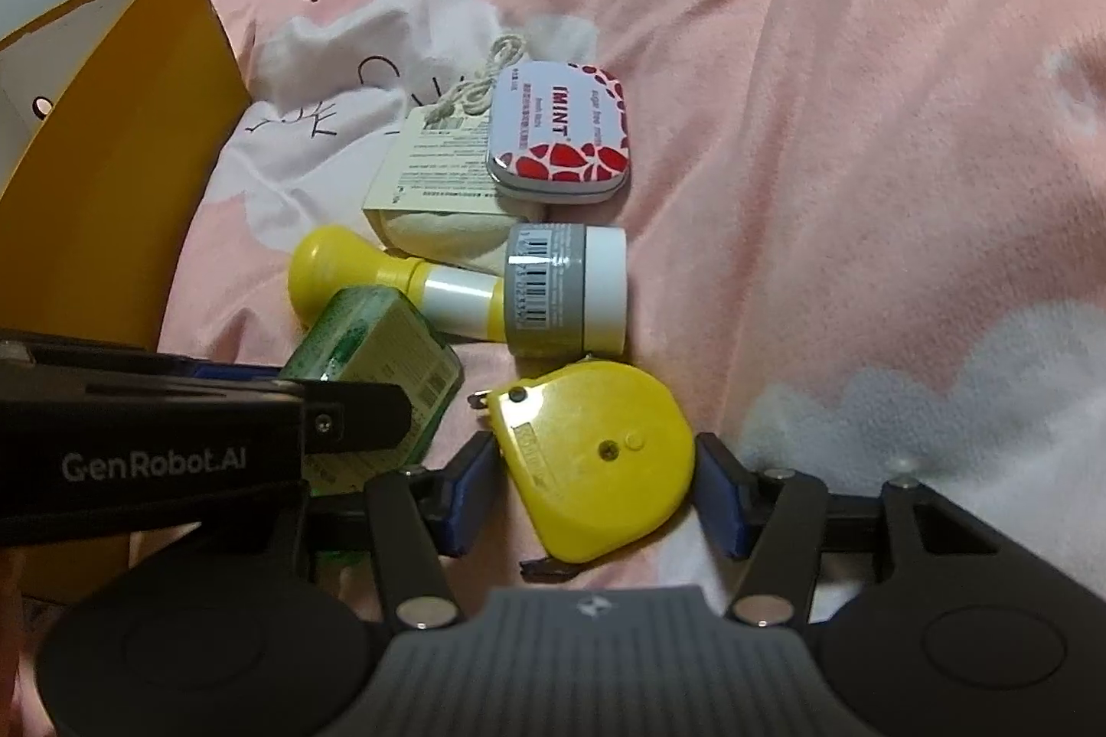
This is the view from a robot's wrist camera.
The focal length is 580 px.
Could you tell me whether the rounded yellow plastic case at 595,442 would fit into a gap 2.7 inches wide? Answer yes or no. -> Yes.
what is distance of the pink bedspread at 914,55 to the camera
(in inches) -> Around 4.6 inches.
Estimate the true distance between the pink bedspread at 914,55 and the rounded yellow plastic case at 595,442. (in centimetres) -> 12.3 centimetres
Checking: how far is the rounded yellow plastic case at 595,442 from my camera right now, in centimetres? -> 13.2 centimetres from the camera.
